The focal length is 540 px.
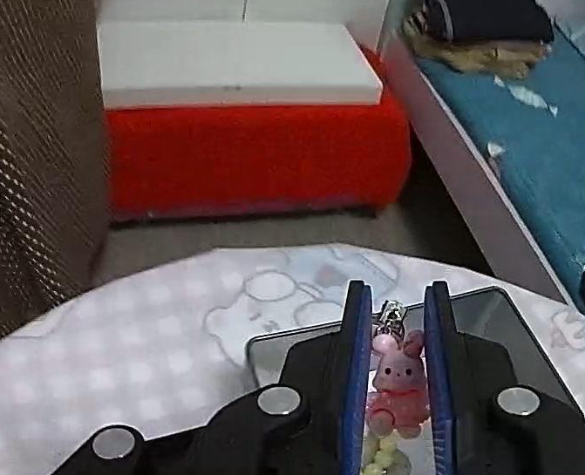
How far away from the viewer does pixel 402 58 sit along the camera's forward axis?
1256 millimetres

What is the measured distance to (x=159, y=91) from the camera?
1028mm

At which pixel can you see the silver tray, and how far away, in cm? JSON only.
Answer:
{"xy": [266, 353], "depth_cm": 24.2}

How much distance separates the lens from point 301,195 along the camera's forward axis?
1270 millimetres

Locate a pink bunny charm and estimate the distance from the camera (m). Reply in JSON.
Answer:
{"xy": [397, 383], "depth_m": 0.120}

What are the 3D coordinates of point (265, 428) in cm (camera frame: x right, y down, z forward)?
(-0.5, 3.0, 8.2)

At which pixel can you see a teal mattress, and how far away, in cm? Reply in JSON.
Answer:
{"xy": [571, 144], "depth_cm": 100.7}

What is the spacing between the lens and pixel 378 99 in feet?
3.736

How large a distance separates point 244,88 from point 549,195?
2.078 ft

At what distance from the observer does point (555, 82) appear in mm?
1184

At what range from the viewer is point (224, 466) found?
2.92 inches

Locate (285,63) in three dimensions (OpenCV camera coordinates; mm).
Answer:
(-22, -381, 1141)

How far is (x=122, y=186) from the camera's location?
44.23 inches

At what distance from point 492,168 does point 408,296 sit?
69.0cm

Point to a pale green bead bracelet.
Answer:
(384, 462)

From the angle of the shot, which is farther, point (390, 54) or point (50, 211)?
point (390, 54)

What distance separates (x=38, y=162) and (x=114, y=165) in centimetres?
46.8

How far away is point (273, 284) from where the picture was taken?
35.0cm

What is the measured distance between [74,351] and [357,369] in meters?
0.250

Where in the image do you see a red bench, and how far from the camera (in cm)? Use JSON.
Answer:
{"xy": [257, 144], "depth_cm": 112.5}

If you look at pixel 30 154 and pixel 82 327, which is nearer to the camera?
pixel 82 327

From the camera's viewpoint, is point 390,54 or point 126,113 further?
point 390,54

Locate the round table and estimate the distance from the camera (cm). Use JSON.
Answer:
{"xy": [48, 388], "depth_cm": 27.8}
